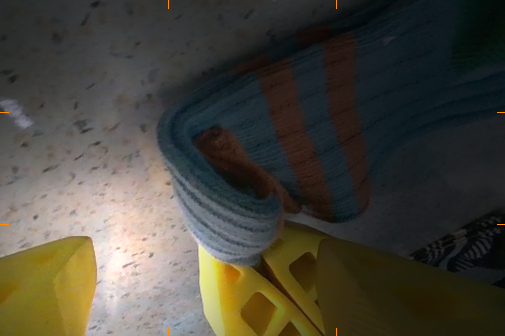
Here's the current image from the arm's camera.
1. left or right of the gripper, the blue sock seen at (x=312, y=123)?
right
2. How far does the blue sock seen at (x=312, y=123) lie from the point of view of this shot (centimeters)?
about 12.5 cm
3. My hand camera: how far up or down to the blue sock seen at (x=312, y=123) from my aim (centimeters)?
1.3 cm up
